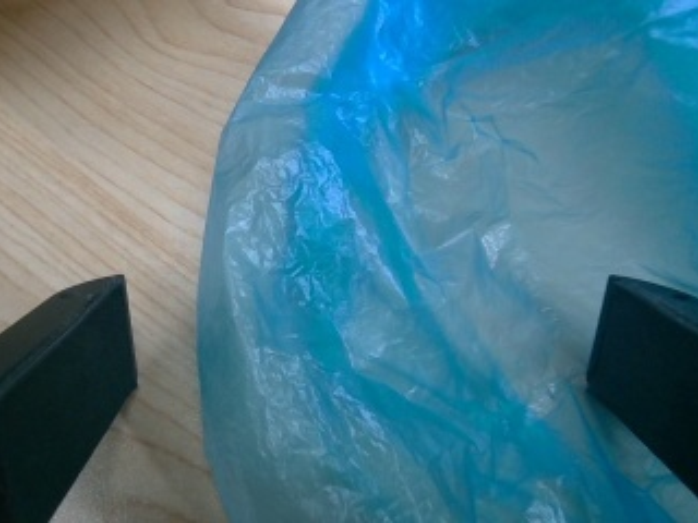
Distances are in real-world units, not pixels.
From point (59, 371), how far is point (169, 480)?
0.122ft

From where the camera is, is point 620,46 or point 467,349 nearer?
point 467,349

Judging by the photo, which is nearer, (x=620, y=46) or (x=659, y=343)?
(x=659, y=343)

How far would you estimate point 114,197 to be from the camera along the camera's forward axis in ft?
0.377

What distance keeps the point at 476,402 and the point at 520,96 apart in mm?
86

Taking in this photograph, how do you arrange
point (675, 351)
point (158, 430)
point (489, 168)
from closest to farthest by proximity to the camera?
1. point (675, 351)
2. point (158, 430)
3. point (489, 168)

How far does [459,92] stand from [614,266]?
0.061 meters

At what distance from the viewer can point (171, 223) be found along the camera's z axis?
112mm

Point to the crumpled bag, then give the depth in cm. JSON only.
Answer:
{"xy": [465, 262], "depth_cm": 11.1}

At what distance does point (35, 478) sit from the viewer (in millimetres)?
59

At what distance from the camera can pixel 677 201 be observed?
121 millimetres

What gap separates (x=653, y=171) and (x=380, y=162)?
70 mm

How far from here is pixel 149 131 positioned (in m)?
0.124

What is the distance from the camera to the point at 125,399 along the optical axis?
90 mm

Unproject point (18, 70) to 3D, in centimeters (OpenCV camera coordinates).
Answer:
(-9.7, -5.6, 13.2)

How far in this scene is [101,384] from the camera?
74 mm

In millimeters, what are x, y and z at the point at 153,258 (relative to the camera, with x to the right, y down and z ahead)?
(-46, -1, 108)

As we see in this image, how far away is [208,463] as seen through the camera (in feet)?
0.301
